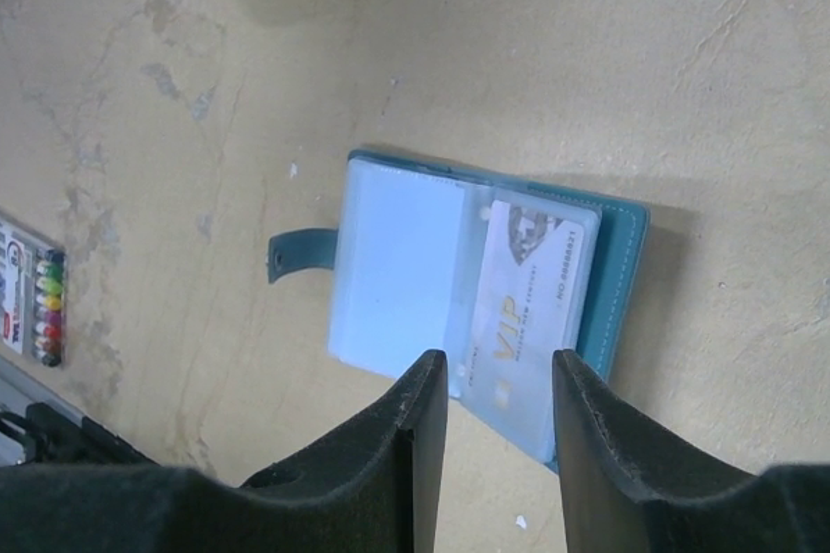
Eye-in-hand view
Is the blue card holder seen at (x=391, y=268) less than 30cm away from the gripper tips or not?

Yep

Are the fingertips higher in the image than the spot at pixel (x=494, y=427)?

Yep

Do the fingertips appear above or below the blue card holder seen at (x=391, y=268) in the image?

Below

